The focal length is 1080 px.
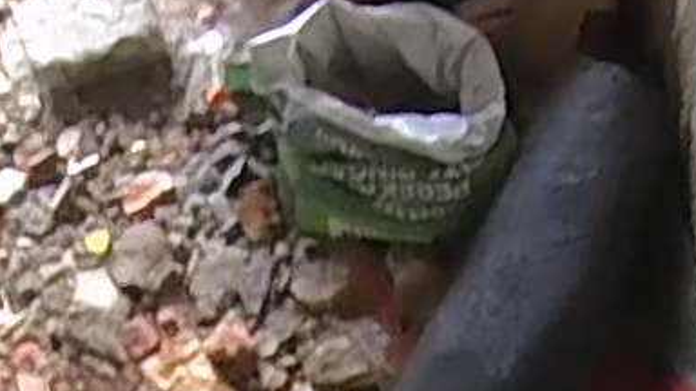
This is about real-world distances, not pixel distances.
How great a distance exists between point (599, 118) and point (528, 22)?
244 millimetres

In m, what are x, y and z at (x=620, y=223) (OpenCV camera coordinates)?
(0.319, 0.033, 1.252)

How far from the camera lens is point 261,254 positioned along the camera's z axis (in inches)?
58.09

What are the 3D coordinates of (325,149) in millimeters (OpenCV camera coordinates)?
(-27, -56, 1317)

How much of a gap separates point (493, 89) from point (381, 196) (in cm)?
19.1

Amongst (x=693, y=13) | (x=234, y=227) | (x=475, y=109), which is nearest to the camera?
(x=693, y=13)

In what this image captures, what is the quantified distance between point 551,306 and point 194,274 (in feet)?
1.658

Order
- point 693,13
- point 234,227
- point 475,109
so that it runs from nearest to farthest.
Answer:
1. point 693,13
2. point 475,109
3. point 234,227

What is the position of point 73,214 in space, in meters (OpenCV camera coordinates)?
(-0.386, 0.027, 1.526)

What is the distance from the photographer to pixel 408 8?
4.252 feet

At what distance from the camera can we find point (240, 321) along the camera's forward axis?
142.9 centimetres

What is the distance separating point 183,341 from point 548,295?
1.630 ft

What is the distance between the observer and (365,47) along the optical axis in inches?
52.86

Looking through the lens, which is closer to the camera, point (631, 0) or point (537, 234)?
point (537, 234)

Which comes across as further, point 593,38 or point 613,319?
point 593,38

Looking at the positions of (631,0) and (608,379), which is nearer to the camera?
(608,379)

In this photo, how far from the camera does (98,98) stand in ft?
5.222

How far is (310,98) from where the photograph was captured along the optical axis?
50.70 inches

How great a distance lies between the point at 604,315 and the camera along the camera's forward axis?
125.4cm

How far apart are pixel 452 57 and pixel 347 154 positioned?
176mm

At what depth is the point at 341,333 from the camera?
4.610 feet

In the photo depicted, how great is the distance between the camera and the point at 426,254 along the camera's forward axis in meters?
1.407
